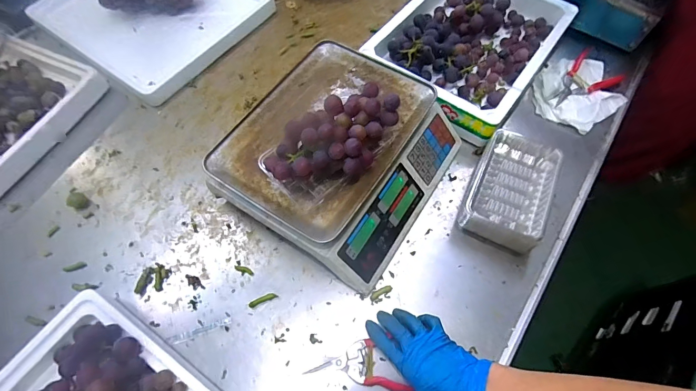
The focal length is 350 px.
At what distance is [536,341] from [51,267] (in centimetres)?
141.5

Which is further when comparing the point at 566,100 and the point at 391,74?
the point at 566,100

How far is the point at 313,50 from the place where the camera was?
0.643m

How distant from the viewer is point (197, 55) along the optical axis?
30.54 inches

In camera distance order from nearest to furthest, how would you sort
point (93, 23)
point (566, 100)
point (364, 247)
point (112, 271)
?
point (364, 247)
point (112, 271)
point (566, 100)
point (93, 23)

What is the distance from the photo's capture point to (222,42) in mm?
797

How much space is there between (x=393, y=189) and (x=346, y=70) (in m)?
0.235

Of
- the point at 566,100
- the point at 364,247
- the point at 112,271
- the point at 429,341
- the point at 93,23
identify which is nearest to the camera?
the point at 429,341

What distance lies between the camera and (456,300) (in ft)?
1.784

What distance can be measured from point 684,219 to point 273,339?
194.8 centimetres

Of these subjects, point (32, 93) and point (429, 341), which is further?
point (32, 93)

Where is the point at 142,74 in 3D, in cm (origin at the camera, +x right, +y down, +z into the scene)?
(-44.5, -26.3, 76.7)

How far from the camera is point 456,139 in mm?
651

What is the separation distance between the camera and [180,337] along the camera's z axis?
1.723ft

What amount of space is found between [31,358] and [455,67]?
842 mm

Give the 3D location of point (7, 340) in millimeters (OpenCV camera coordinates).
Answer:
(-516, 220, 537)

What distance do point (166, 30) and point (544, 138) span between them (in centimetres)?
86.9

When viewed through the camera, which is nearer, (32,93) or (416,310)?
(416,310)

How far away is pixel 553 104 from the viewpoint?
71.7 cm

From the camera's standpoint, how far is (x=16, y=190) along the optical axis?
668 millimetres

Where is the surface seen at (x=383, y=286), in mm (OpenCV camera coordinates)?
(55, 142, 549)

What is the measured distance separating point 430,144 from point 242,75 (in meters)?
0.451

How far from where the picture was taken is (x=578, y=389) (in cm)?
33.2
